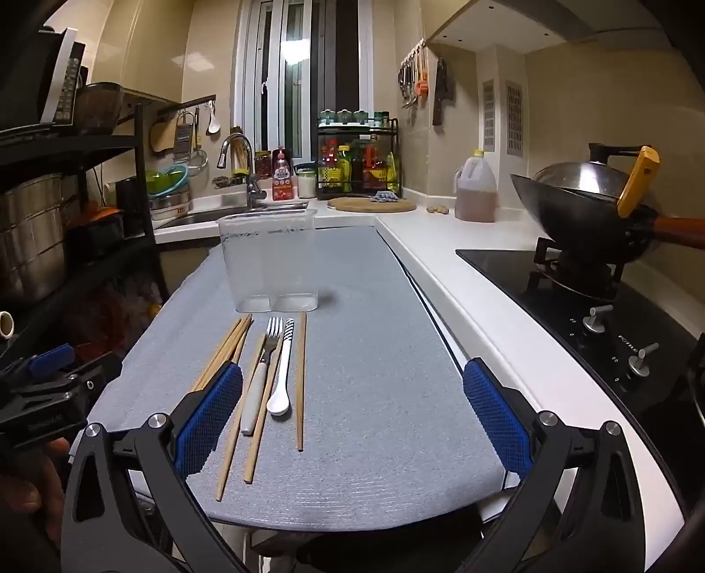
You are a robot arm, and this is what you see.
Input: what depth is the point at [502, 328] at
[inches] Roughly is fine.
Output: 11 inches from the camera.
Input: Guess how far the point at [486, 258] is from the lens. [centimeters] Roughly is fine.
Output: It's roughly 48 centimeters from the lens.
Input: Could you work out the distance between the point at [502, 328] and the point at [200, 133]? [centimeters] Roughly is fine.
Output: It's about 157 centimeters.
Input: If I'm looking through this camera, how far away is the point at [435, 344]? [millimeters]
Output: The depth is 342 millimeters.
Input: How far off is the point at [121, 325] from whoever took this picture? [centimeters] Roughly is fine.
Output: Estimated at 65 centimeters.
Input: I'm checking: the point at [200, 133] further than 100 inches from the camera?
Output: no
